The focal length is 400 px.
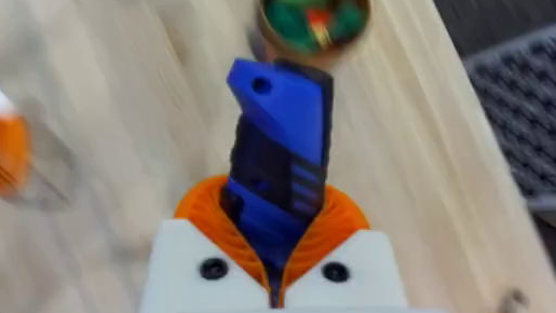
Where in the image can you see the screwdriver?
(280, 152)

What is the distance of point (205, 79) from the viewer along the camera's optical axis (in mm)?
505

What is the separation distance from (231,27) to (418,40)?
288mm

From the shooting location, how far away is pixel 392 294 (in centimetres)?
11.7

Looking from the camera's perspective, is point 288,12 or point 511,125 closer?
point 288,12

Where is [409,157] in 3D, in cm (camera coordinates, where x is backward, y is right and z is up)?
(-57.4, 18.9, -0.1)

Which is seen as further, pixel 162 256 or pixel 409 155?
pixel 409 155

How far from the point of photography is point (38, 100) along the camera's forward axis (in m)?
0.444

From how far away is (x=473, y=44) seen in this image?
1876 millimetres

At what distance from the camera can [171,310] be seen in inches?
4.21

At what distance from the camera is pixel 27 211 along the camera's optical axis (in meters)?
0.421

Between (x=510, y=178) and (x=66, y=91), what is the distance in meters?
0.638

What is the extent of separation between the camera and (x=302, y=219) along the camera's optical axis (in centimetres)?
16.3

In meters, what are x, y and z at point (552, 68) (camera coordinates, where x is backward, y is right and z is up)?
(-1.412, 0.955, 0.307)

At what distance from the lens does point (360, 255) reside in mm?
132

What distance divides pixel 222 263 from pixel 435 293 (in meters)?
0.518

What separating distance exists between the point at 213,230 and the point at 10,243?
383 millimetres
